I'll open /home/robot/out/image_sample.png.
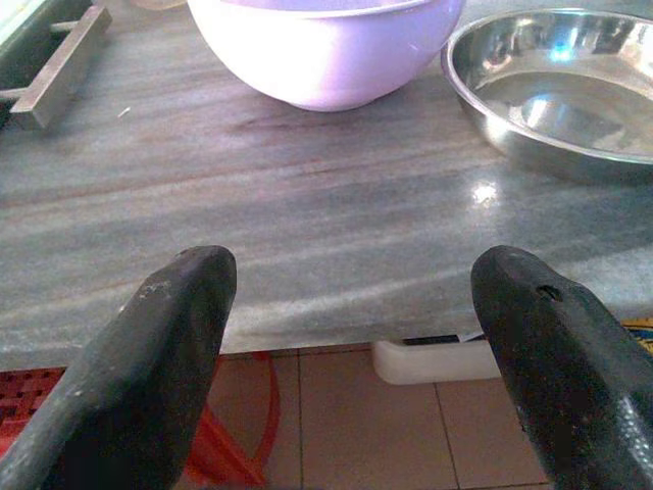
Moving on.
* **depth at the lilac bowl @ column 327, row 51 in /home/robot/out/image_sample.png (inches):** 6.4
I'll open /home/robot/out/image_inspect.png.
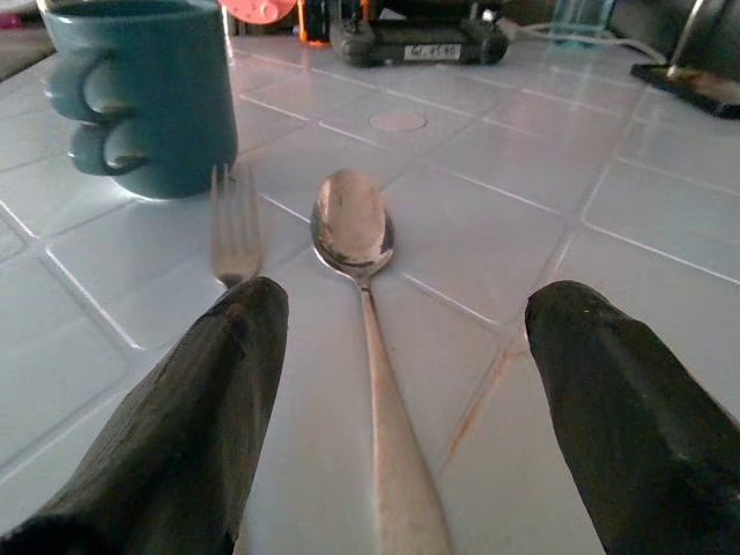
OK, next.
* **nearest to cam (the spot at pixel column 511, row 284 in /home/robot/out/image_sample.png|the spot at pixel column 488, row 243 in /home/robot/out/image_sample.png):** spot at pixel column 511, row 284 in /home/robot/out/image_sample.png
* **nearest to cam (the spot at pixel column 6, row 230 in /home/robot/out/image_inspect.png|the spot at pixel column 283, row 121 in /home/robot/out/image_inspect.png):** spot at pixel column 6, row 230 in /home/robot/out/image_inspect.png
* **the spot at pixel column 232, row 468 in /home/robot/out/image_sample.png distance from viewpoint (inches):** 21.8
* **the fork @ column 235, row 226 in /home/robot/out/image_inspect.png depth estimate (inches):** 9.4
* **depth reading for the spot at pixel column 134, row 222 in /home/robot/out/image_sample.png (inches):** 6.8
